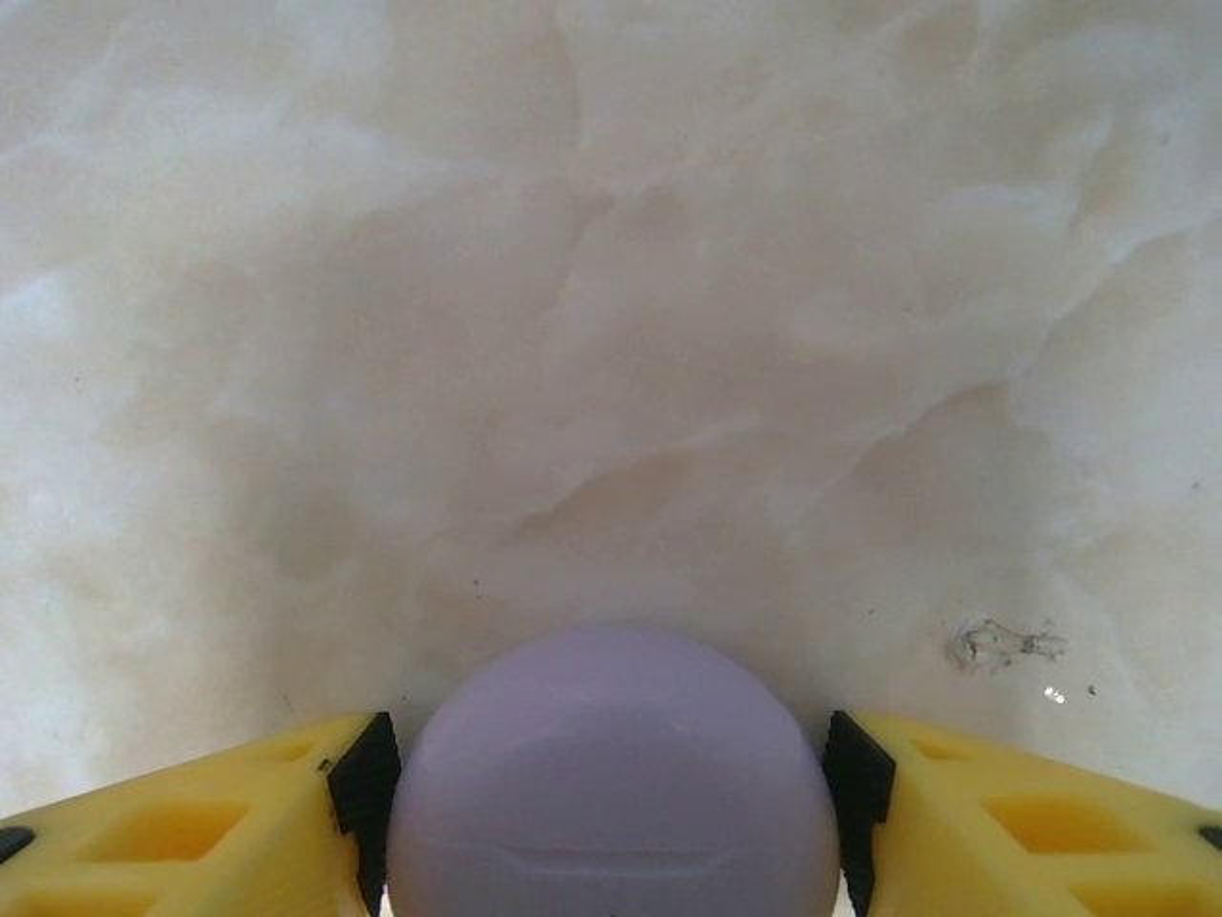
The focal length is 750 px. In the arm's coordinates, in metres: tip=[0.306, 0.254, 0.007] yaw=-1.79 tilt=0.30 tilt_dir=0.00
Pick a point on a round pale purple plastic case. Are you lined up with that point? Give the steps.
Round pale purple plastic case: at (613, 772)
Going straight down, the gripper lands at: (616, 750)
Offset right in the picture ≈ 0.001 m
Offset up in the picture ≈ 0.008 m (as if seen from straight overhead; perspective puts the point's pixel below the landing spot)
Picture right, in the arm's axes = (cos(yaw), sin(yaw)) = (cos(-1.79), sin(-1.79)) = (-0.217, -0.976)
Picture up, in the arm's axes = (-sin(yaw), cos(yaw)) = (0.976, -0.217)
Move = offset right × picture right + offset up × picture up = 0.001 × (-0.217, -0.976) + 0.008 × (0.976, -0.217) = (0.008, -0.003) m
New position = tip + move = (0.306, 0.254) + (0.008, -0.003) = (0.314, 0.251) m
Length of the move = √(0.008² + (-0.003)²) = 0.009 m
Lined up (within 0.02 m)? 0.009 < 0.02, so yes
